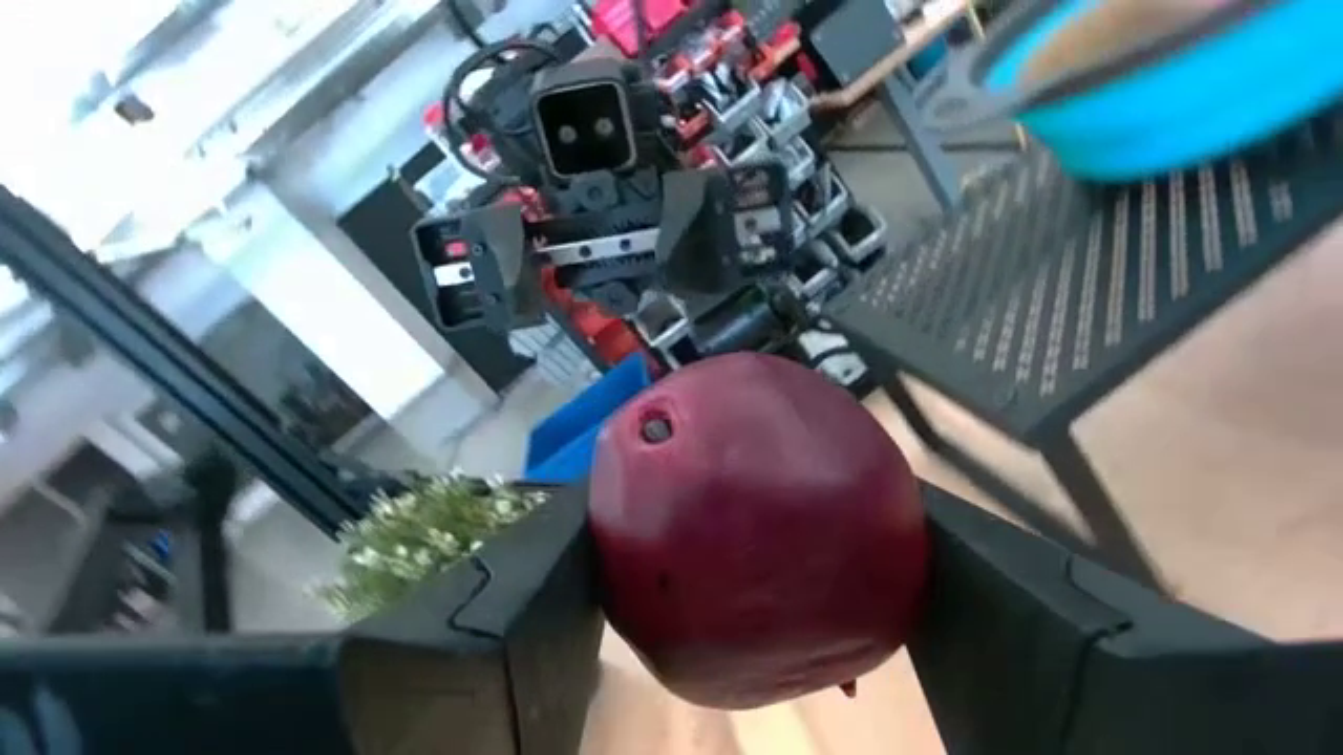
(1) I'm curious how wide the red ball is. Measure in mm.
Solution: approximately 40mm
